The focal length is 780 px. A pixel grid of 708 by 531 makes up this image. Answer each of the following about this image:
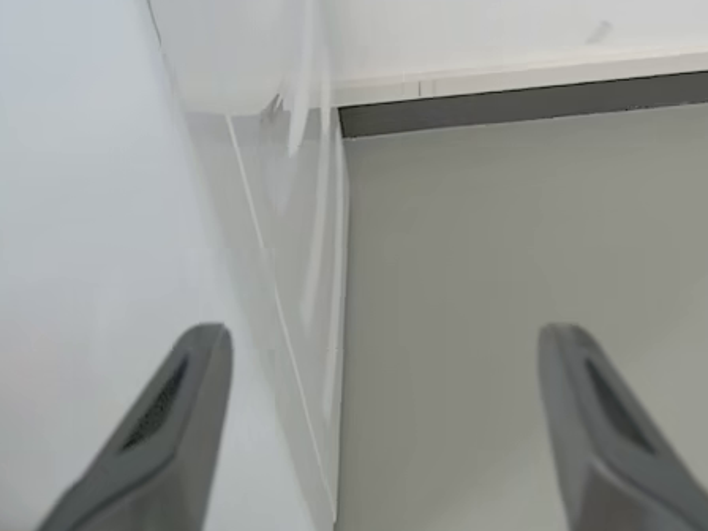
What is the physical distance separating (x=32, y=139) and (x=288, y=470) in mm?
237

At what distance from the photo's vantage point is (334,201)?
0.767 metres

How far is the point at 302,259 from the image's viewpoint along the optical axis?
1.740ft

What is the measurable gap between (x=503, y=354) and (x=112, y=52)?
0.509m

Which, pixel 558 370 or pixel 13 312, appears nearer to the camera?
pixel 558 370

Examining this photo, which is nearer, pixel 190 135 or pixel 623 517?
pixel 623 517

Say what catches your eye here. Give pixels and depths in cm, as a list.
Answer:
- dark skirting [629,90]: 94.0 cm

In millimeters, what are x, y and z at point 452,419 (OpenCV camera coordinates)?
(84, 131, 660)

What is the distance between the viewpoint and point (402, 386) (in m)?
0.695

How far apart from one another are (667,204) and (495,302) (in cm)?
23.2

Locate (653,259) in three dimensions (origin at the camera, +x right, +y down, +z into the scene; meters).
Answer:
(0.296, -0.006, 0.766)

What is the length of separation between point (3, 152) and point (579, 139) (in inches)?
29.96

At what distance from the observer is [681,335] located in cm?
68.9

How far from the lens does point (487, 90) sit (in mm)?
944

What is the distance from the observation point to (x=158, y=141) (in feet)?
0.958

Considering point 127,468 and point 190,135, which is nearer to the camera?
point 127,468

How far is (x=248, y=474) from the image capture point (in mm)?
447

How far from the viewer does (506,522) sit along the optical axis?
22.87 inches
